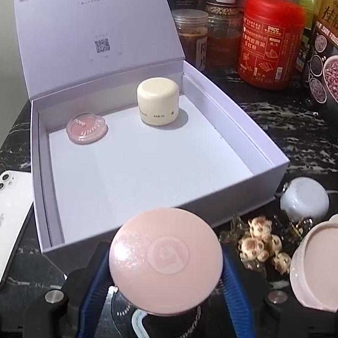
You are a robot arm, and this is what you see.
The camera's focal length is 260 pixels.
Prompt: Identify the one closer to the camera: the small pink disc at (87, 129) or the black jar at (171, 331). Tell me briefly.
Response: It's the black jar.

Prompt: If I drew a straight line from the white round jar at (304, 198) to the red canister at (271, 36), how long would it be? Tell me briefly.
Response: Around 25.8 centimeters.

Prompt: how far away is the cream jar at (158, 101) from the open lilac gift box at (154, 172)
Tell me briefly.
Response: They're about 8.8 centimeters apart.

